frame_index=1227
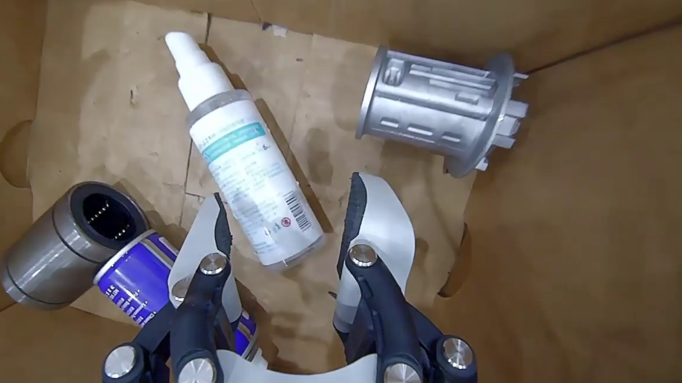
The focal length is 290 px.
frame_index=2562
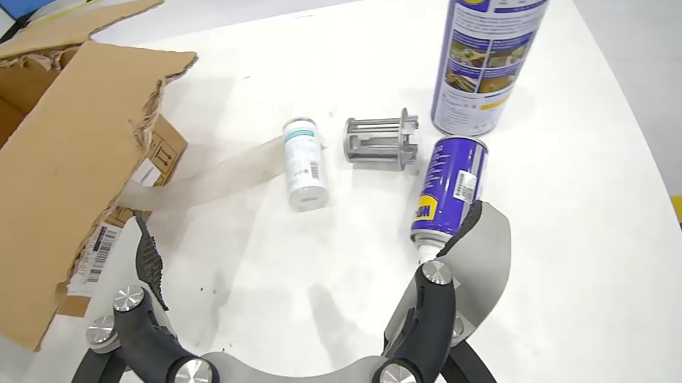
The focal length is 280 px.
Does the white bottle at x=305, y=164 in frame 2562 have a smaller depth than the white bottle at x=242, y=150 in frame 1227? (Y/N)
N
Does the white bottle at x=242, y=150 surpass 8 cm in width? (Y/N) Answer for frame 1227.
N
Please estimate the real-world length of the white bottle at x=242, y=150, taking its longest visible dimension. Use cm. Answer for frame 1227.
13.8
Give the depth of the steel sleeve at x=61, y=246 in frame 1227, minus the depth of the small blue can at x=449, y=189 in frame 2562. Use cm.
-6.7
